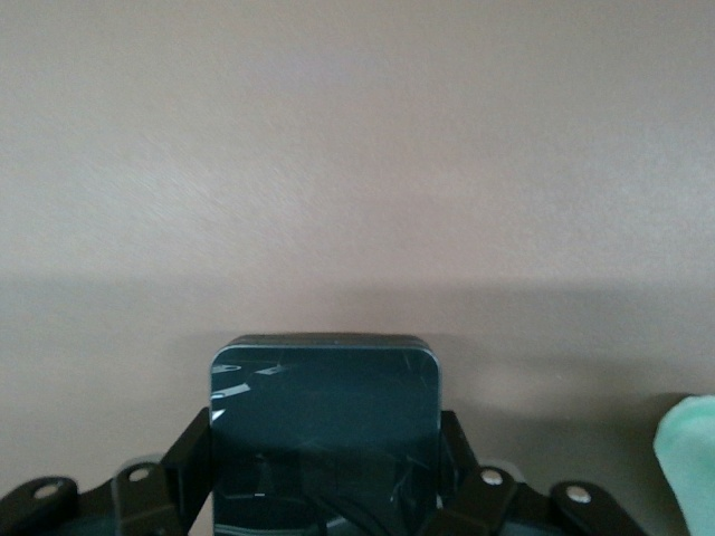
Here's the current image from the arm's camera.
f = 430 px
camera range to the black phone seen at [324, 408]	13.4 centimetres.
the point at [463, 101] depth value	16.6 centimetres.
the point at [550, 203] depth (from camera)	16.6 centimetres.
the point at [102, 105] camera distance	17.3 centimetres.
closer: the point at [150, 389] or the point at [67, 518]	The point at [67, 518].
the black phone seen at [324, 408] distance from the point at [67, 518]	6.8 centimetres.
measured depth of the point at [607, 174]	16.5 centimetres.
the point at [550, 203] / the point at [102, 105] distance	18.2 centimetres.
